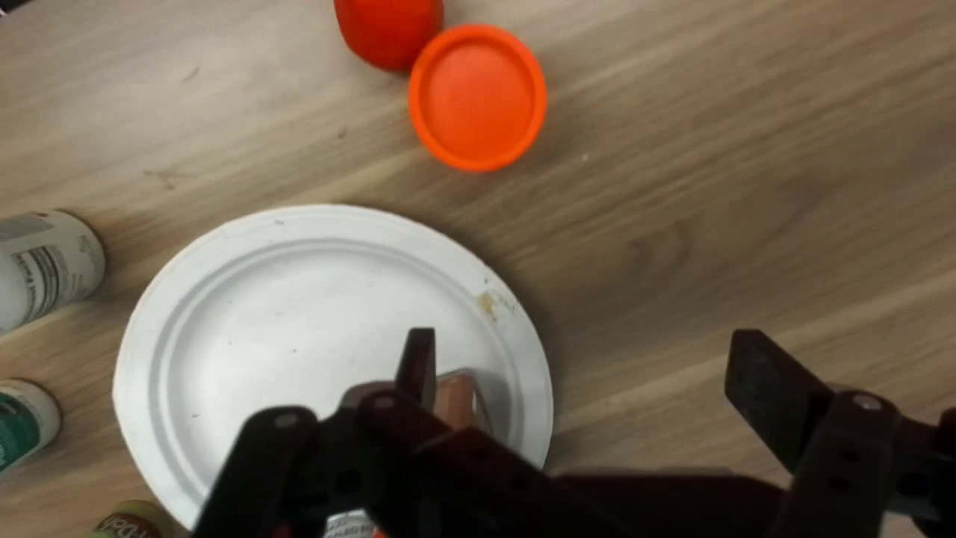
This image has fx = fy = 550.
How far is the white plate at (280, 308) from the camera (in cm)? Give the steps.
Real size ≈ 20.7 cm
Edges: (114, 389), (527, 316)
Apparent size = √((527 − 114)² + (389 − 316)²) = 419 px
Depth = focal length × real size ÷ apparent size = 550 × 20.7 ÷ 419 = 27.2 cm
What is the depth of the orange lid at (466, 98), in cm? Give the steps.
Real size ≈ 4.9 cm
Edges: (409, 98), (545, 98)
Apparent size = 545 − 409 = 136 px
Depth = focal length × real size ÷ apparent size = 550 × 4.9 ÷ 136 = 19.8 cm
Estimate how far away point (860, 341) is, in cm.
28.7
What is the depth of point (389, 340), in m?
0.284
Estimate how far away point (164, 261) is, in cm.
27.5
